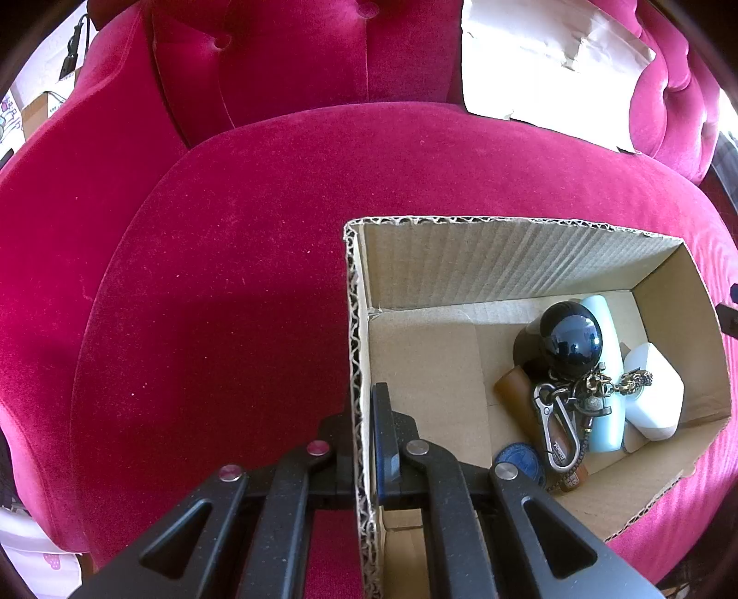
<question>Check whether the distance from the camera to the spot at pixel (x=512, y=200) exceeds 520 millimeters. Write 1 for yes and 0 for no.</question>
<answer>0</answer>
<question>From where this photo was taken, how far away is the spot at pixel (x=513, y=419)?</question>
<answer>Approximately 140 millimeters.</answer>
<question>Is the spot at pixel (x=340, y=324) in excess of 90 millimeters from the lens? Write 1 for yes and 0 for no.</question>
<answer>1</answer>
